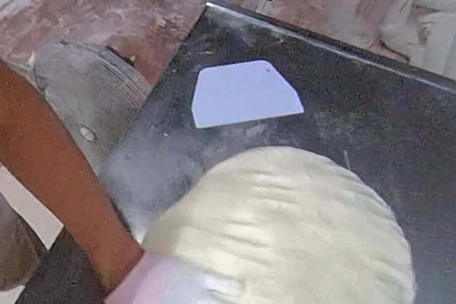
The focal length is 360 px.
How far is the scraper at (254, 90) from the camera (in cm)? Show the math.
Opposite edges: (190, 106), (296, 90)
True size ≈ 19.4 cm
Size in the image = √((296 − 190)² + (106 − 90)²) = 107 px
Depth = focal length × true size ÷ size in the image = 360 × 19.4 ÷ 107 = 65.3 cm
